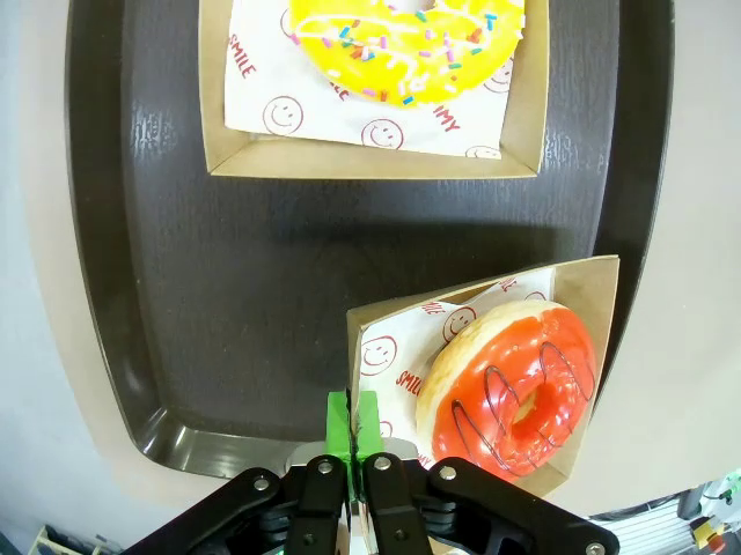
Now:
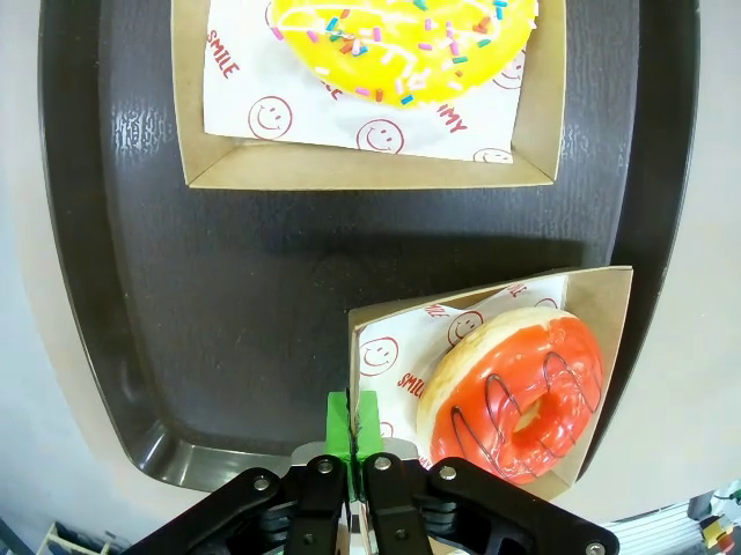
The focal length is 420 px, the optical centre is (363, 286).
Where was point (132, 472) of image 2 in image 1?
[134, 465]
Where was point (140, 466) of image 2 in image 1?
[144, 451]
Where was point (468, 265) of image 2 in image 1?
[461, 254]
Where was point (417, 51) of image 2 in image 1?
[418, 57]
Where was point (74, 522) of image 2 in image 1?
[65, 525]
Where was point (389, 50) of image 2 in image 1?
[394, 56]
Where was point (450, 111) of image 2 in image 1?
[446, 112]
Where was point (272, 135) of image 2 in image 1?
[284, 131]
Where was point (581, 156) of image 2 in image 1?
[565, 155]
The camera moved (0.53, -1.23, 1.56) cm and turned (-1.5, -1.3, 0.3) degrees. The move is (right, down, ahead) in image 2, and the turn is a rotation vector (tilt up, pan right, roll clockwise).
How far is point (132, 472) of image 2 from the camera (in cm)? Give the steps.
Match in image 1: (134, 465)
Lens distortion: too large to triangulate
Depth ≈ 26.9 cm
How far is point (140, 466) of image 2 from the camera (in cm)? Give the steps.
Match in image 1: (144, 451)
Lens distortion: too large to triangulate
Depth ≈ 22.5 cm
